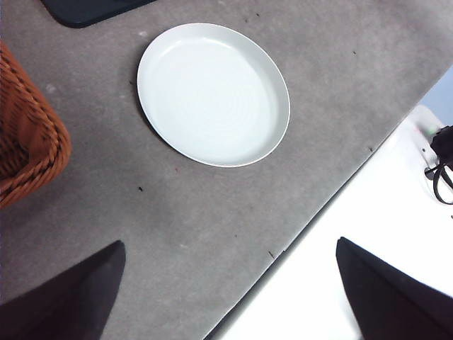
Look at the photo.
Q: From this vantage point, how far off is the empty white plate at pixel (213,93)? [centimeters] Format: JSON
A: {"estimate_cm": 39.3}
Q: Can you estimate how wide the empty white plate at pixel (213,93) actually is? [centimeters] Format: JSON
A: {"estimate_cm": 18.9}
